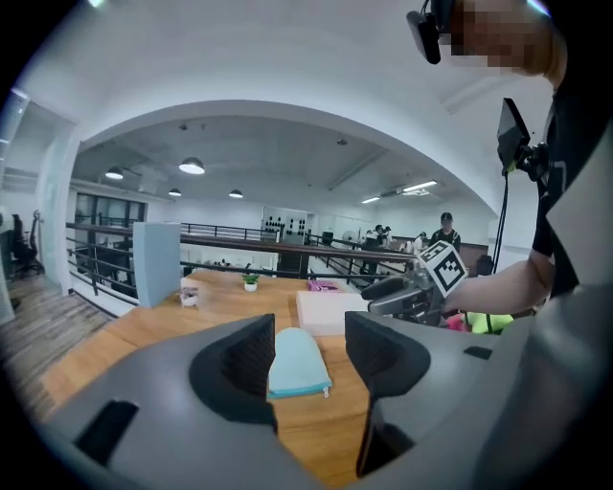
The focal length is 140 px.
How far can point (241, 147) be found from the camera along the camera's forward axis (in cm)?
349.5

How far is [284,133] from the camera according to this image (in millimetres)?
2936

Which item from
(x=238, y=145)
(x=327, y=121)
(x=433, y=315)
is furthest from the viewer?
(x=238, y=145)

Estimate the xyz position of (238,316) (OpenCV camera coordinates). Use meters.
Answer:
(-0.263, 0.279, 0.485)

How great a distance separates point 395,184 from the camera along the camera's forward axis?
464.2 centimetres

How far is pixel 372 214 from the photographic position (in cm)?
632.5

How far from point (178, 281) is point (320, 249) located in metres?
0.94

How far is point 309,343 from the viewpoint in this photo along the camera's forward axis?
13.94 inches

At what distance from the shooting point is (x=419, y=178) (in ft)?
12.41

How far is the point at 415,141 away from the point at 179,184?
783.6 centimetres

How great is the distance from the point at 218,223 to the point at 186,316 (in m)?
6.51

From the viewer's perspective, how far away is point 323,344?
0.41 meters

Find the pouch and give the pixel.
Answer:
(297, 362)

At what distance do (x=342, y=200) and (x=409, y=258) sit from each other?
208.16 inches

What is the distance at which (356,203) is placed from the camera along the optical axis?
6072 mm

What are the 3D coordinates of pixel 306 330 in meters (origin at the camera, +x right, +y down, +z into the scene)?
(-0.001, 0.292, 0.437)

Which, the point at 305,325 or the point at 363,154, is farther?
the point at 363,154

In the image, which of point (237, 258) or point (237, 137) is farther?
point (237, 258)
